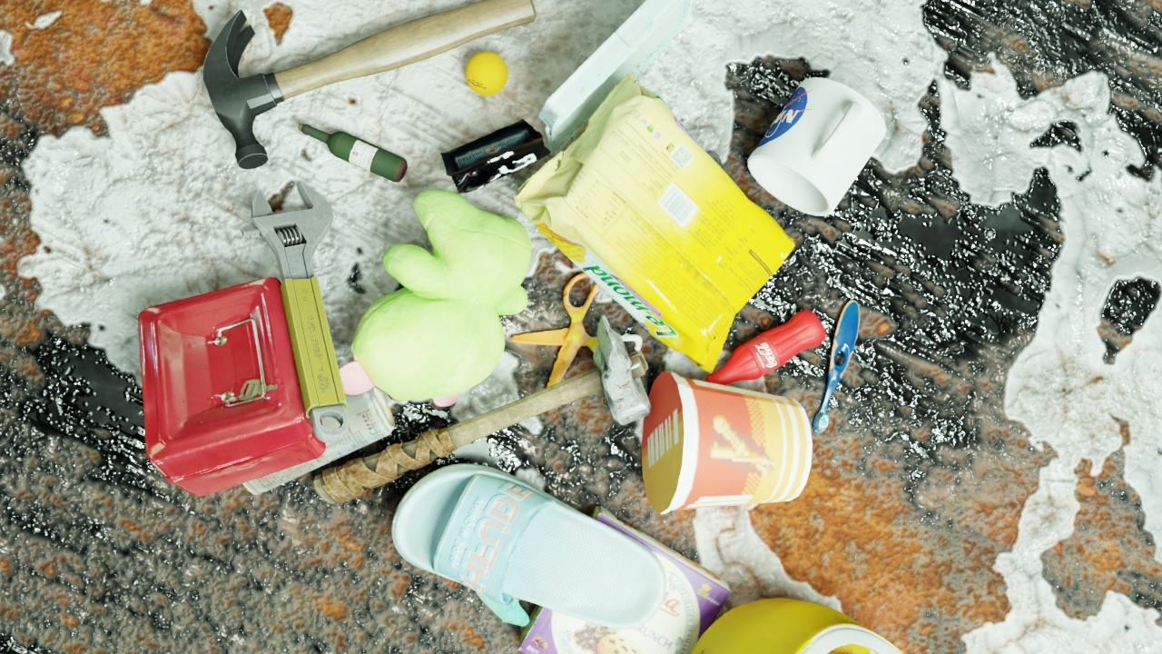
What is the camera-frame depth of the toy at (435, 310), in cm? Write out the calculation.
Edges: (465, 198), (392, 399)
Actual size across the line of sight ≈ 18.7 cm
Size in pixels = √((465 - 392)² + (399 - 198)²) = 214 px
Focal length ≈ 830 px
Distance from the camera = focal length × actual size / size in pixels = 830 × 18.7 / 214 = 72.5 cm
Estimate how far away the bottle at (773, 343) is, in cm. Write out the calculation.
Edges: (708, 381), (818, 318)
Actual size across the line of sight ≈ 12.1 cm
Size in pixels = √((818 - 708)² + (381 - 318)²) = 127 px
Distance from the camera = focal length × actual size / size in pixels = 830 × 12.1 / 127 = 79.1 cm
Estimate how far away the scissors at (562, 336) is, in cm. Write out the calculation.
Edges: (515, 343), (585, 274)
Actual size across the line of sight ≈ 9.3 cm
Size in pixels = √((585 - 515)² + (343 - 274)²) = 98 px
Distance from the camera = focal length × actual size / size in pixels = 830 × 9.3 / 98 = 78.8 cm
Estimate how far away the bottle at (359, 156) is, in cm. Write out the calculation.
Edges: (298, 126), (406, 173)
Actual size across the line of sight ≈ 10.9 cm
Size in pixels = √((406 - 298)² + (173 - 126)²) = 118 px
Distance from the camera = focal length × actual size / size in pixels = 830 × 10.9 / 118 = 76.7 cm
